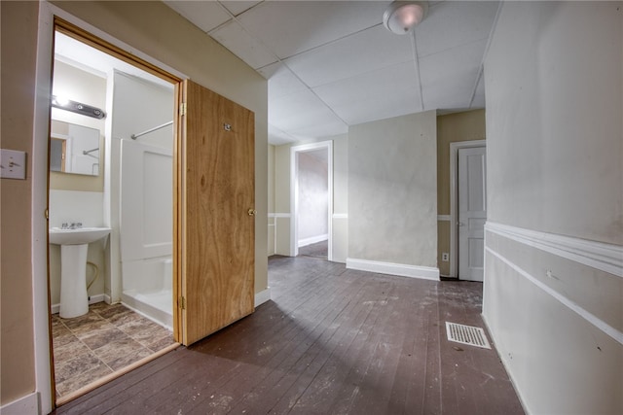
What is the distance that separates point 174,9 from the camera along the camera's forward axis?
1.59 m

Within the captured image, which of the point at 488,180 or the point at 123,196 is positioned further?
the point at 123,196

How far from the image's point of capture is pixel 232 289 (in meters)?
1.99

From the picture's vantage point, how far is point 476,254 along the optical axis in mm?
3193

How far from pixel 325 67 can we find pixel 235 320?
2.52 meters

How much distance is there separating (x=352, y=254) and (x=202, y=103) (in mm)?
3001

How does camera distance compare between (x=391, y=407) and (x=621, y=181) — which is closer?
(x=621, y=181)

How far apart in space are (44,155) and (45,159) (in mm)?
23

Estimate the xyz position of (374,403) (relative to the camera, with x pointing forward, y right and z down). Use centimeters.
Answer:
(118, 32, 101)

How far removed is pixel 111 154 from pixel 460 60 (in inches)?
141

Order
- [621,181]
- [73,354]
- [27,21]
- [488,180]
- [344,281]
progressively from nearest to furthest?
[621,181] < [27,21] < [73,354] < [488,180] < [344,281]

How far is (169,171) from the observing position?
280cm

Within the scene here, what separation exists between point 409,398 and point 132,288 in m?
2.69

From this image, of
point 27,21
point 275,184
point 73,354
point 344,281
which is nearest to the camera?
point 27,21

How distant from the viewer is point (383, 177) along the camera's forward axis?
360 centimetres

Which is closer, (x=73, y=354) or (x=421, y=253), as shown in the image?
(x=73, y=354)

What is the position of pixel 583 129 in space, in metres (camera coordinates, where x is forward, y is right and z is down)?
(0.76, 0.89, -0.26)

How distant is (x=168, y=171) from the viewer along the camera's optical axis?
9.16 ft

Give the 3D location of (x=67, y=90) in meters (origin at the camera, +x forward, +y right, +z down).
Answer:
(2.27, -2.40, -1.15)

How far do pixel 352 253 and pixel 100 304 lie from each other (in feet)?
10.5

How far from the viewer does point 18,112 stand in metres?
1.03

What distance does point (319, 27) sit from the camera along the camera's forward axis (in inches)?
69.5

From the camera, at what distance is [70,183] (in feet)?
7.54
